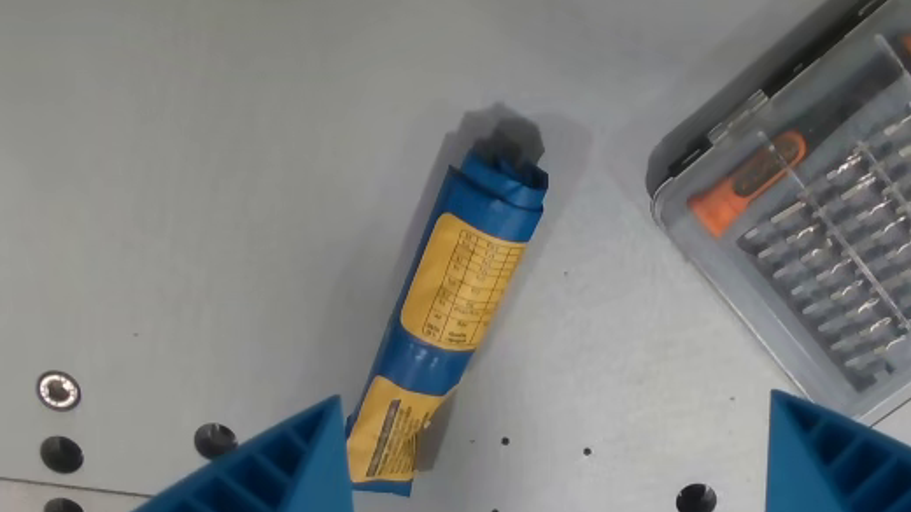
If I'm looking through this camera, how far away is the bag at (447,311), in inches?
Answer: The bag at (447,311) sits about 15.7 inches away.
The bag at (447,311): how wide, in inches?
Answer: 1.4 inches or so.
